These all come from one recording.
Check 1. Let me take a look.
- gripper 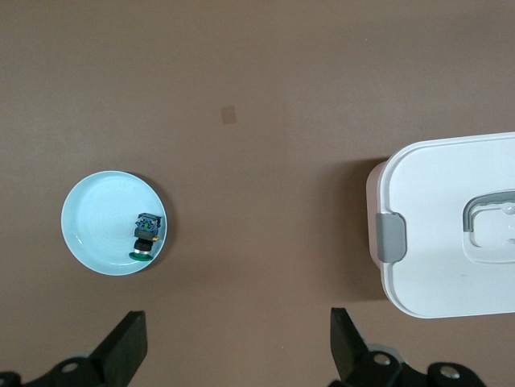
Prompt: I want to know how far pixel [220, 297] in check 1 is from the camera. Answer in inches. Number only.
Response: 22.4

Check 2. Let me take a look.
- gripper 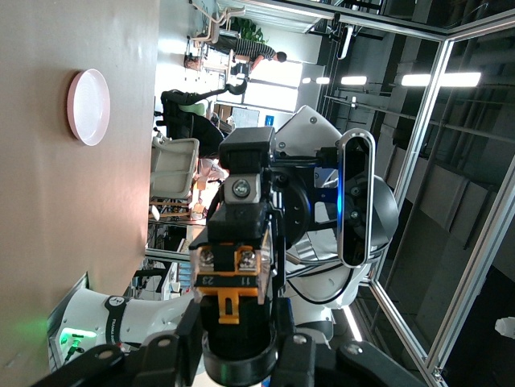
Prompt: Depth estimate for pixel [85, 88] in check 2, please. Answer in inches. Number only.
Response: 28.2

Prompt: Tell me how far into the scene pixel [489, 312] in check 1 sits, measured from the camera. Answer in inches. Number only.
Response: 16.1

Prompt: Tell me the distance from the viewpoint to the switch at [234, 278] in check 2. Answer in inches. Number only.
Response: 4.7

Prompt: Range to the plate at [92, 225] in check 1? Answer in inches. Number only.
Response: 22.0

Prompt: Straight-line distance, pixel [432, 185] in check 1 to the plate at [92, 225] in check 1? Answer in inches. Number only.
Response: 21.6

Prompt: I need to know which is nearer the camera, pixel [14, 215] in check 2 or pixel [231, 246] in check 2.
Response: pixel [231, 246] in check 2

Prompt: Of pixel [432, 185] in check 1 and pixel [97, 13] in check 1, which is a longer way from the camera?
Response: pixel [97, 13] in check 1

